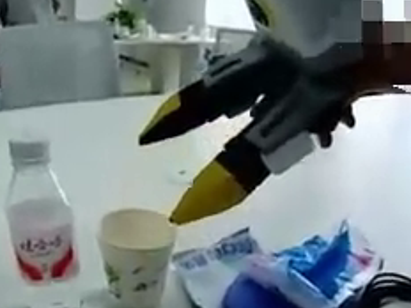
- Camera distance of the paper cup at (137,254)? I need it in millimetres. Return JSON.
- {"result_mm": 303}
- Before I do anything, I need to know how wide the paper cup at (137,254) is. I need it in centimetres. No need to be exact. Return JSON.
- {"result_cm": 6}
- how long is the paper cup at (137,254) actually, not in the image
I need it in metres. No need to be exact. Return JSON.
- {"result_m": 0.09}
